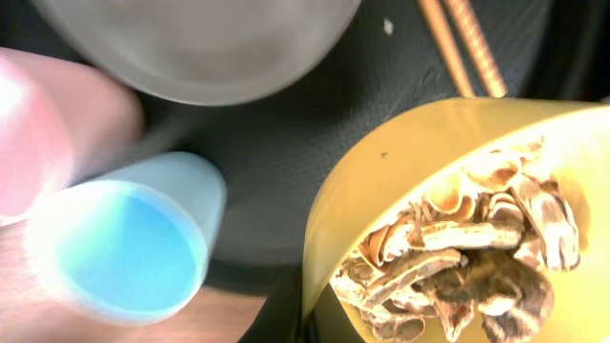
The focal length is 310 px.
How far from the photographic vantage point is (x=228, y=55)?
0.611 feet

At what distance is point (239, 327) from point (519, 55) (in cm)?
29.0

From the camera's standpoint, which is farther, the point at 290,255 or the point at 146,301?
the point at 290,255

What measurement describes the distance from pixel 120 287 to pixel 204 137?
9.9 cm

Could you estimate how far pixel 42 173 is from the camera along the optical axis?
0.122m

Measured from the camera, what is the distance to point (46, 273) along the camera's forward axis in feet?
0.828

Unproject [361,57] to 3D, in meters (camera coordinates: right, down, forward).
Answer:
(0.036, -0.069, 0.186)

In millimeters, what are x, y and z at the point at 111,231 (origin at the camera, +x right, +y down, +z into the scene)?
(-103, 32, 165)

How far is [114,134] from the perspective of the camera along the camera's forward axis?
0.174 metres

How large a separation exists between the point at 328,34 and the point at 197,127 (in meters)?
0.101

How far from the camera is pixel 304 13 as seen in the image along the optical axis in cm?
17.7

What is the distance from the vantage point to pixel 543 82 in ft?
0.607

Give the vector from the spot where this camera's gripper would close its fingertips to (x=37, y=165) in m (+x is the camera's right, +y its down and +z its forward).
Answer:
(-0.104, -0.037, 0.026)

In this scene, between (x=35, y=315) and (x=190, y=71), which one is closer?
(x=190, y=71)

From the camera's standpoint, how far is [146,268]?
165 mm

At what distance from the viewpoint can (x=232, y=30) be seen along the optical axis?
0.181 metres

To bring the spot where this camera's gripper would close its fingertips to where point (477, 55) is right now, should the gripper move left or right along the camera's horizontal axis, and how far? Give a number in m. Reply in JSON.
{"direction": "right", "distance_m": 0.104}

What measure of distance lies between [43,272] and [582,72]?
0.408 metres

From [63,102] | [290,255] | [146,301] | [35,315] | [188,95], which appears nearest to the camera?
[63,102]

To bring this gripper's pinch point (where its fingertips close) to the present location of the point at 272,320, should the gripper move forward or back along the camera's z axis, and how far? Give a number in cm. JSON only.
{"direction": "back", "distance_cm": 3.2}

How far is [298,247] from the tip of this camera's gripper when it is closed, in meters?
0.142

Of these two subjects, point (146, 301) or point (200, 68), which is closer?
point (146, 301)

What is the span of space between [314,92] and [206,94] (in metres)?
0.065

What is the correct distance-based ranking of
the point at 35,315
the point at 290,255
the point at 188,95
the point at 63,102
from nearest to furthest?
the point at 63,102, the point at 188,95, the point at 290,255, the point at 35,315

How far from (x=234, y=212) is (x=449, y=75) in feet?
0.555

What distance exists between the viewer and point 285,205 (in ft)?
0.731

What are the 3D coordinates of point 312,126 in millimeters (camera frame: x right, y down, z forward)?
(6, -29, 202)
